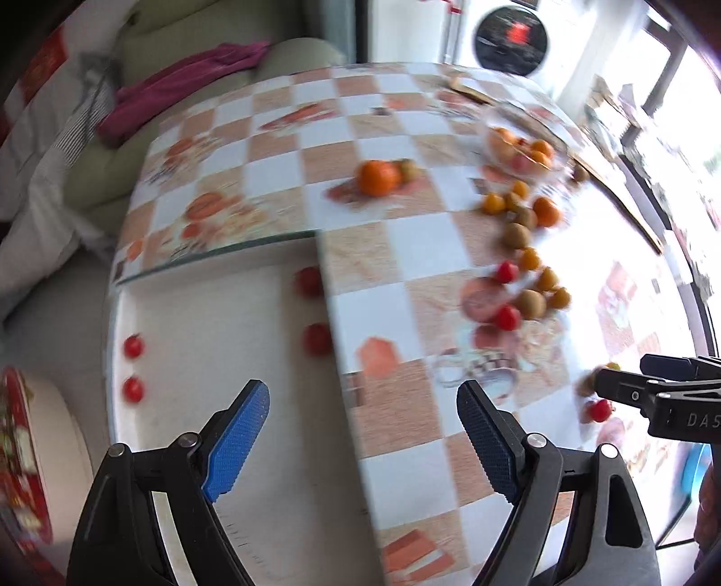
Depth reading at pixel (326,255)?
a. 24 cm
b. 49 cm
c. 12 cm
a
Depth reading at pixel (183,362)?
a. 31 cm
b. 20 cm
b
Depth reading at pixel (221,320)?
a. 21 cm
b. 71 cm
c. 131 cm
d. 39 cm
a
